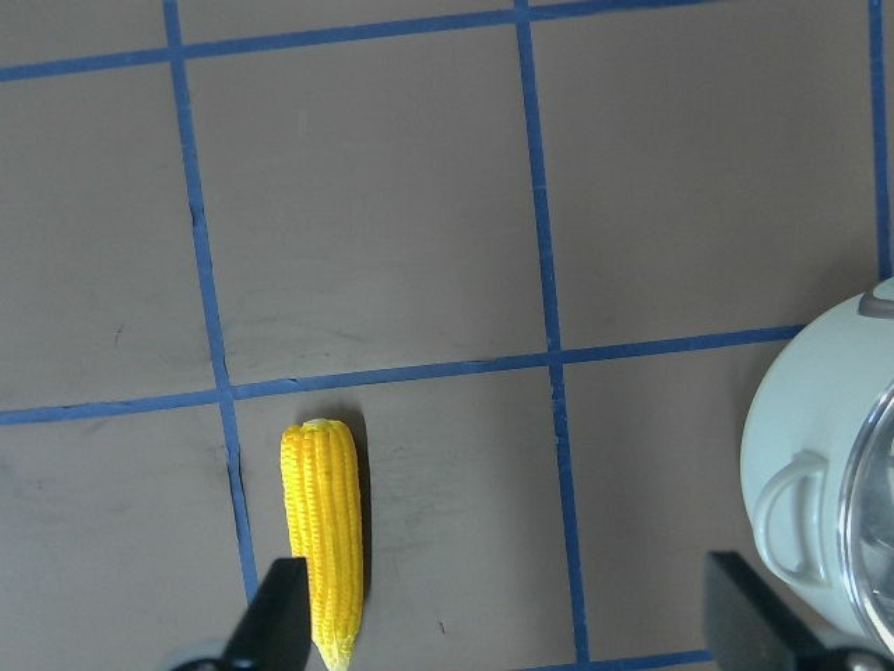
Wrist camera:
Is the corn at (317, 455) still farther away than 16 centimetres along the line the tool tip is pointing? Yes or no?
Yes
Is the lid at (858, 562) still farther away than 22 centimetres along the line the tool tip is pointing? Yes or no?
No
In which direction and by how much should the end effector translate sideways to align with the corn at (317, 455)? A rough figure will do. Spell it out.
Left by ten centimetres
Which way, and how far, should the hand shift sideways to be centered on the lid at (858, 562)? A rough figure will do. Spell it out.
Right by twenty centimetres
